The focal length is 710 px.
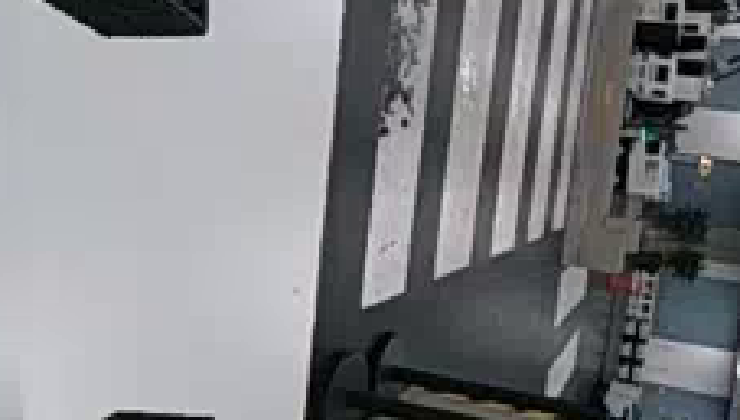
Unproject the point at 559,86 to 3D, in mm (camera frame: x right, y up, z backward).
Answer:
(1399, 915, -5094)

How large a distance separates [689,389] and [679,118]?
6318 mm

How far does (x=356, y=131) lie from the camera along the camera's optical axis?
91.83 inches

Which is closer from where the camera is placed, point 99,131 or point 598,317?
point 99,131

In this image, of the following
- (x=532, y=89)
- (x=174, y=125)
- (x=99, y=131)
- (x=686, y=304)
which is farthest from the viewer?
(x=686, y=304)

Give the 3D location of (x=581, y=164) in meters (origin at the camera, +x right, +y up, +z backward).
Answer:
(1.987, 0.428, -6.426)

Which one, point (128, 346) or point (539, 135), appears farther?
point (539, 135)

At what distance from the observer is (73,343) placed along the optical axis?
0.40 metres

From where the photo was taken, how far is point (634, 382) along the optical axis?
13.02 meters

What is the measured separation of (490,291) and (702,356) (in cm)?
1128.3

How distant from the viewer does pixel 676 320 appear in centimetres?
1367.3

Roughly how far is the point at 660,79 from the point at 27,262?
30.139 ft

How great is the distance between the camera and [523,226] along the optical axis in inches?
186.19

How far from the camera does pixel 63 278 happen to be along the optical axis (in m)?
0.39

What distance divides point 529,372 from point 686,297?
928.5 centimetres

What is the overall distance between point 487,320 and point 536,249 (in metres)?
1.20

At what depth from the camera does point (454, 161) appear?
10.698 feet

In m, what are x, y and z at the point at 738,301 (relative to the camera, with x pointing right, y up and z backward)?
(7.352, -1.828, -13.211)

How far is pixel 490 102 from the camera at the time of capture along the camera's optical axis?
142.25 inches

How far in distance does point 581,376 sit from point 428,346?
6.86 meters

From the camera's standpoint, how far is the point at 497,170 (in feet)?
12.95

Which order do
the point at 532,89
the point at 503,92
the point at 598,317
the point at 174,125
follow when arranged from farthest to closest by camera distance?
the point at 598,317 → the point at 532,89 → the point at 503,92 → the point at 174,125

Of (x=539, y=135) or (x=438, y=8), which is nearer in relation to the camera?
(x=438, y=8)
